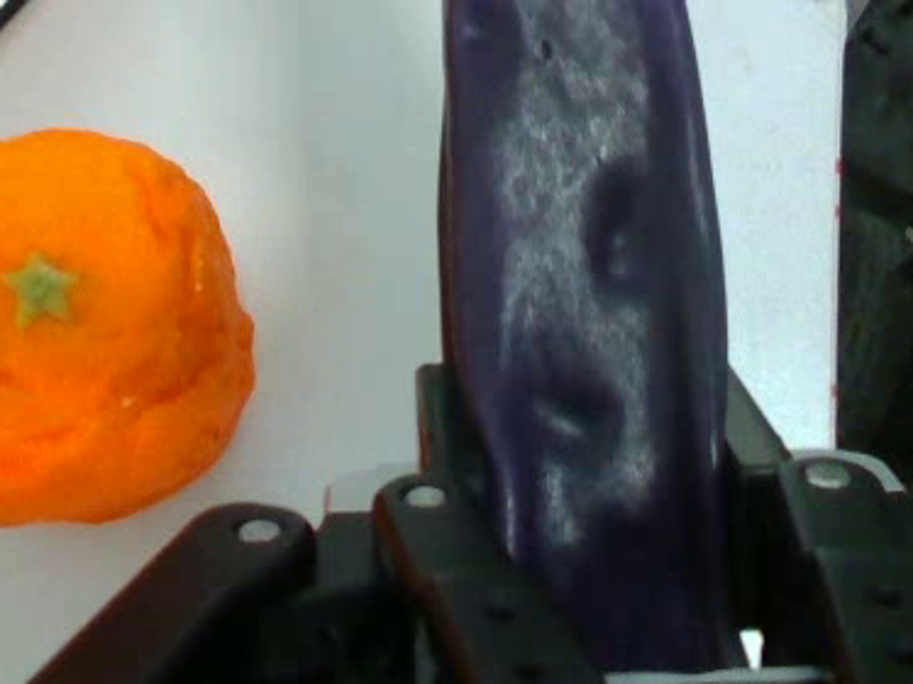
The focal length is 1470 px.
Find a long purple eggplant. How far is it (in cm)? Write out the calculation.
Pixel: (577, 211)
Edge pixels: (441, 185), (710, 171)
Size in pixels = √((710 - 441)² + (185 - 171)²) = 269 px
Physical size ≈ 3.2 cm
Depth = focal length · physical size / size in pixels = 1470 · 3.2 / 269 = 17.5 cm
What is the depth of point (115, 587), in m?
0.247
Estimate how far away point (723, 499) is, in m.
0.166
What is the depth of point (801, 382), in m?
0.258
